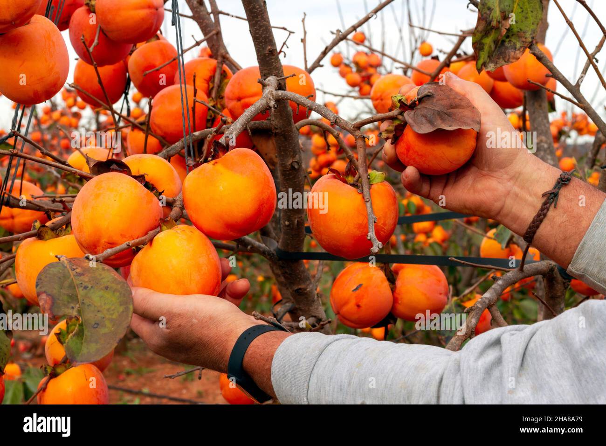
Prompt: Tell me the distance from the viewpoint to the ripe orange persimmon seen at <230, 195>.
Response: 66.5 centimeters

Prompt: What is the direct line distance between the black wristwatch seen at <239, 359> and the persimmon fruit seen at <113, 215>?
Response: 16.3 centimeters

Prompt: How far does the camera sit from the black wristwatch seen at <239, 359>?
Response: 69.3 centimeters

Prompt: i need the depth for pixel <39, 72>
Response: 72.1 centimeters

Prompt: From the camera, how far is the sweatshirt cuff seen at <298, 365>?
Response: 66.8 centimeters

Prompt: Camera distance of the persimmon fruit seen at <113, 215>?
Response: 65.8 centimeters

Prompt: If you stretched a string from pixel <519, 162> straight to the ripe orange persimmon seen at <230, 195>, how long would it be?
Response: 30.3 centimeters

